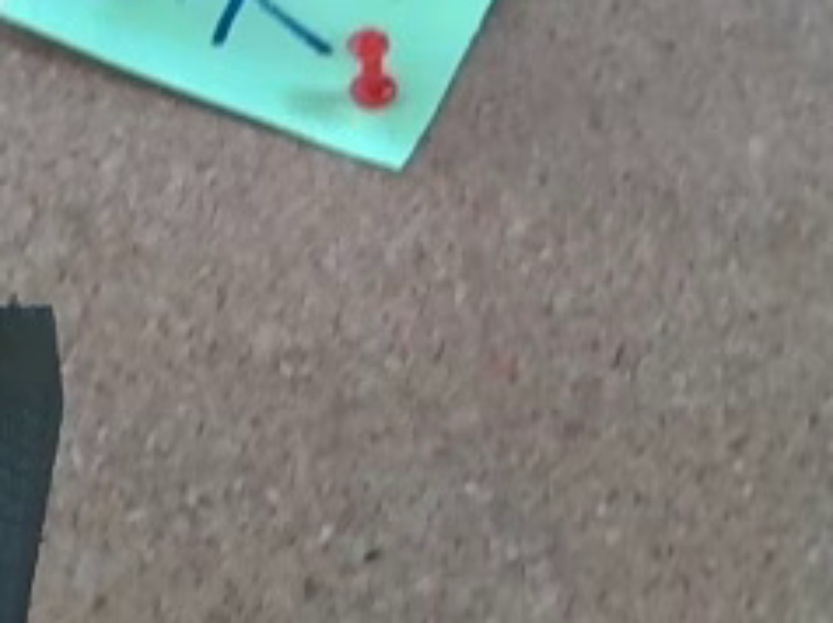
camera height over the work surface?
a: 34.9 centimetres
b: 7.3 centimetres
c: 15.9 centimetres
c: 15.9 centimetres
